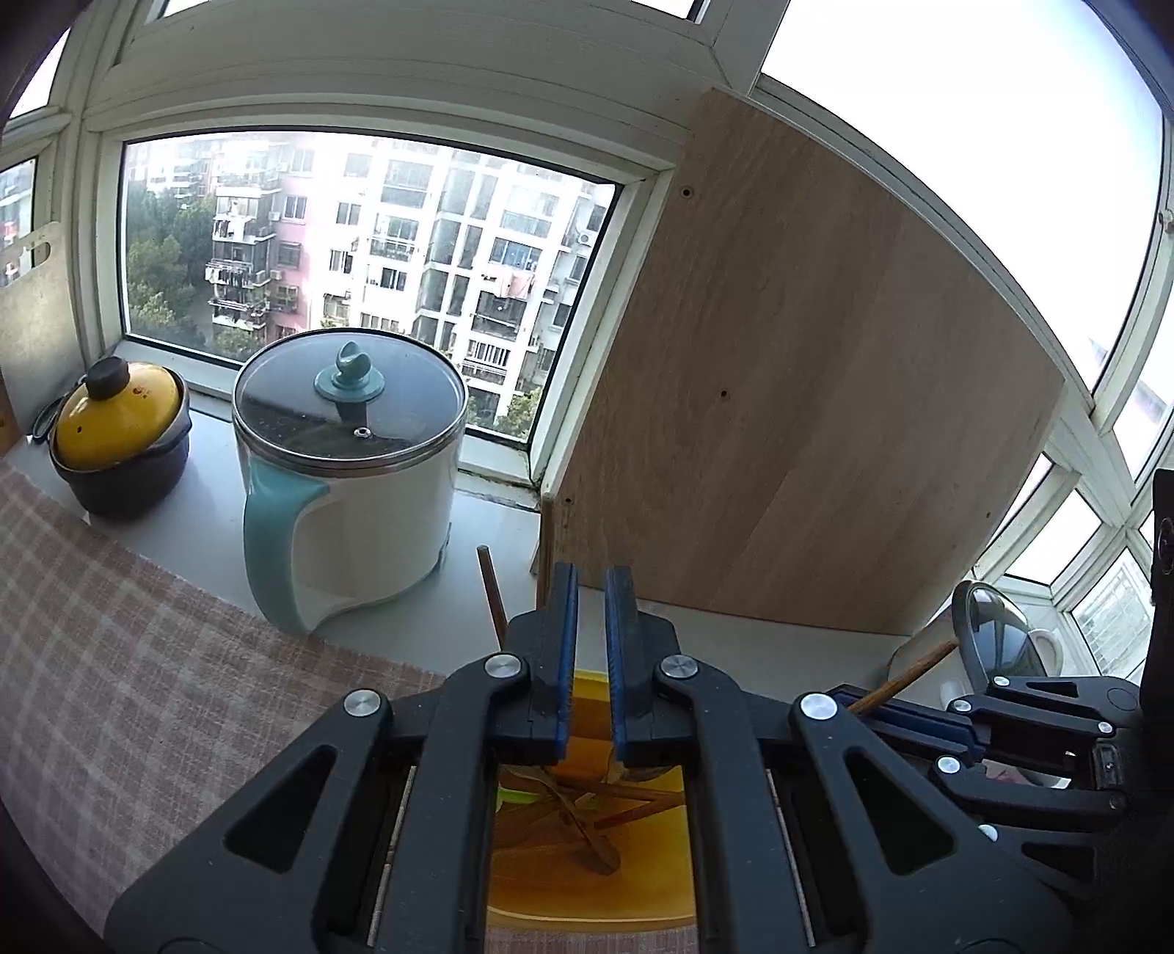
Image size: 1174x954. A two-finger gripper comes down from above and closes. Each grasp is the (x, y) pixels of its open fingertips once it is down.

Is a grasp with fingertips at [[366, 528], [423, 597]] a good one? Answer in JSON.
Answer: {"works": false, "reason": "misses"}

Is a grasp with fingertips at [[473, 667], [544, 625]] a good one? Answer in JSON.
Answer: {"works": false, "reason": "misses"}

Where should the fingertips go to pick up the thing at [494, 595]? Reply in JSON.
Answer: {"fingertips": [[452, 619], [504, 592]]}

